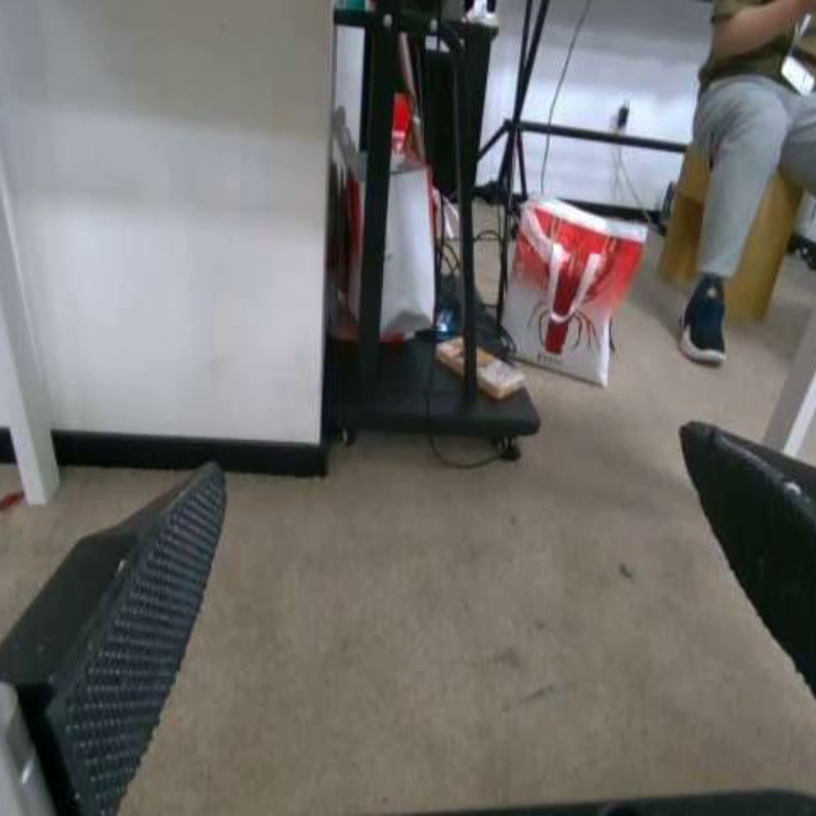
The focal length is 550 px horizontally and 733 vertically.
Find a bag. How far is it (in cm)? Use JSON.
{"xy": [579, 258], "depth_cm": 128.5}
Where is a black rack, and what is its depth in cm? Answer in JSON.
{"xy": [382, 387], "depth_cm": 106.7}
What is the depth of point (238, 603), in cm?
74.1
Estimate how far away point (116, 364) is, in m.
0.854
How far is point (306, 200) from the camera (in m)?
0.798
